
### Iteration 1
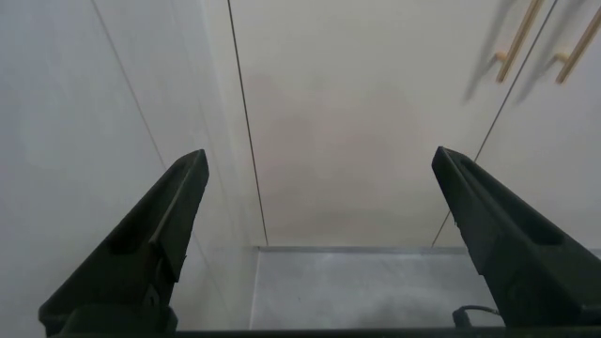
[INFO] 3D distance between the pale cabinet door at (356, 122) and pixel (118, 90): 34.6 centimeters.
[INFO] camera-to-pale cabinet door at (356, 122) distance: 47.9 centimeters.
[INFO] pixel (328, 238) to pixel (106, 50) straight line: 60.7 centimeters.
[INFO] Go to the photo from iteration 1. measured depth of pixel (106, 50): 19.5 centimeters.
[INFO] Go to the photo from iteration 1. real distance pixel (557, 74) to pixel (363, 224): 41.7 centimeters.

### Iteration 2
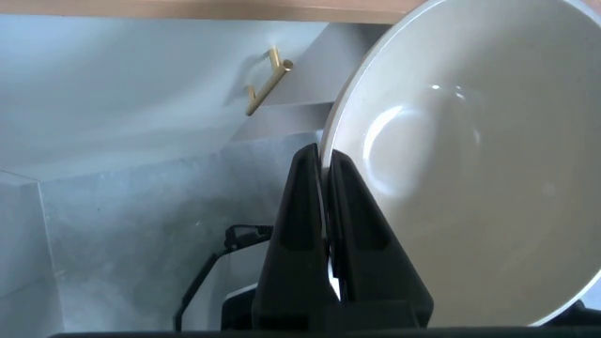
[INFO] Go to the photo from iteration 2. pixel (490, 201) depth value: 17.5 centimeters.
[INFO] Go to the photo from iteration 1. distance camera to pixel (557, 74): 40.4 centimeters.
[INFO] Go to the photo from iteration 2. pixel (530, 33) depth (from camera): 13.9 centimeters.
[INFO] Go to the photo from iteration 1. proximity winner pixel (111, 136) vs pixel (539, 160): Pixel (111, 136).
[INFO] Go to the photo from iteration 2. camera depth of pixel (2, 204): 57.2 centimeters.
